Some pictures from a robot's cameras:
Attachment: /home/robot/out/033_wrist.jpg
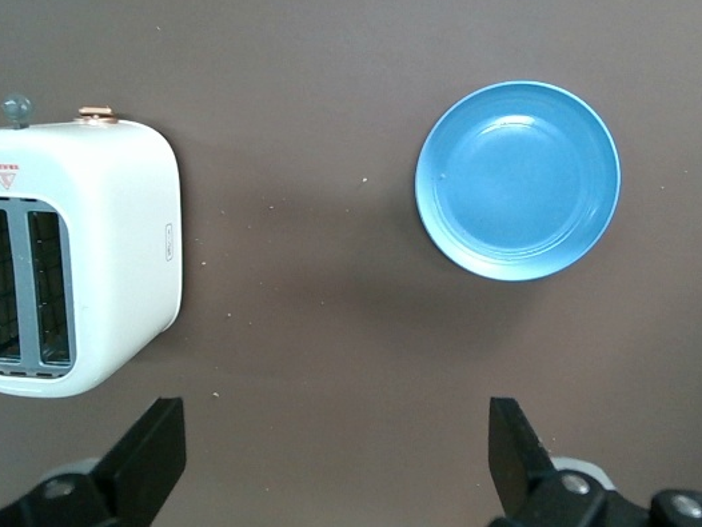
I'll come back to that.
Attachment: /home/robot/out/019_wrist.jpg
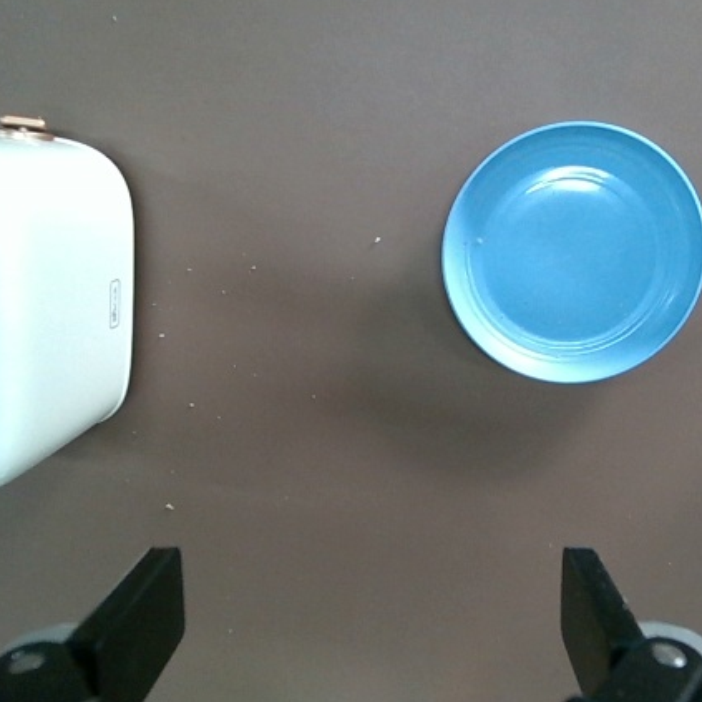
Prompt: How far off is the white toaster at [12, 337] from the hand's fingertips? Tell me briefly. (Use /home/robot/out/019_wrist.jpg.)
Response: Around 31.8 centimetres, I'd say.

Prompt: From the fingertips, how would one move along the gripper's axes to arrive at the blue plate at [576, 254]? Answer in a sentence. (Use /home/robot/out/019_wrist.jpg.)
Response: Head 13.5 centimetres to the right, 8.1 centimetres up and 34.7 centimetres forward.

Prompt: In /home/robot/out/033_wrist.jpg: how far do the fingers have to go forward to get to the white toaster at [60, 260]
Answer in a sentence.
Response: That'd be 27.0 centimetres.

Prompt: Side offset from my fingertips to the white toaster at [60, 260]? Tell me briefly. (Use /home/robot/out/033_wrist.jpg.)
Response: 25.3 centimetres to the left, roughly.

